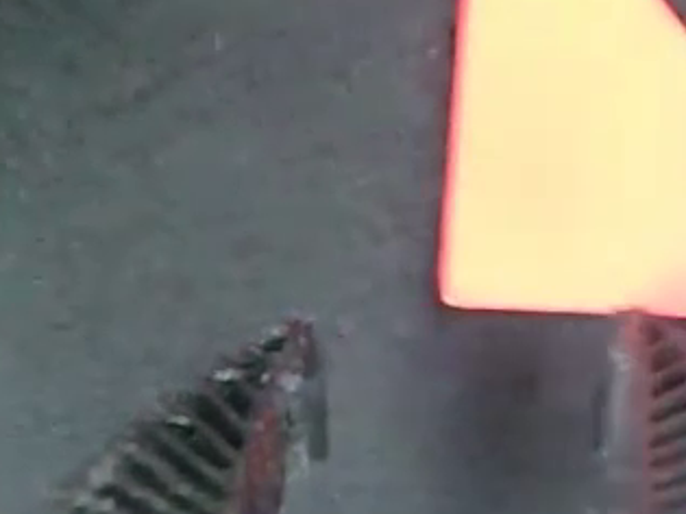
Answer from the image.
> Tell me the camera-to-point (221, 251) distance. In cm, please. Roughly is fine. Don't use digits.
Fifteen centimetres.
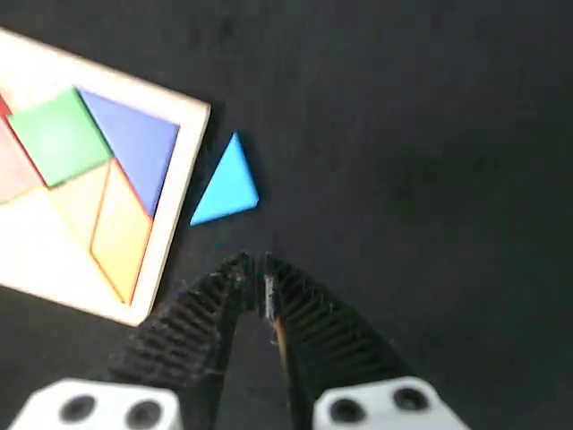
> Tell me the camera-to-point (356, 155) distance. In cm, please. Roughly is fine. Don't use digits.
Nineteen centimetres.
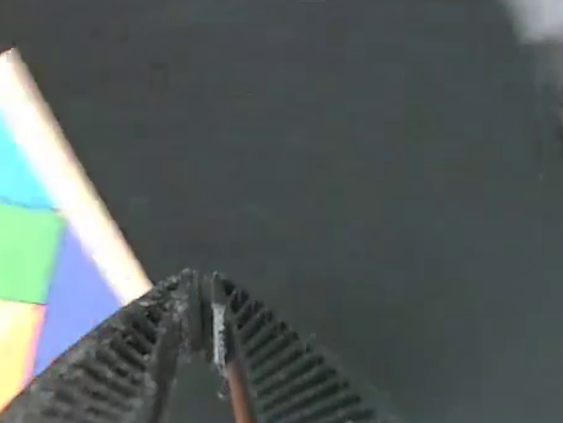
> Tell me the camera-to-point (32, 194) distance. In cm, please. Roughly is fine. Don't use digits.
Twenty-two centimetres.
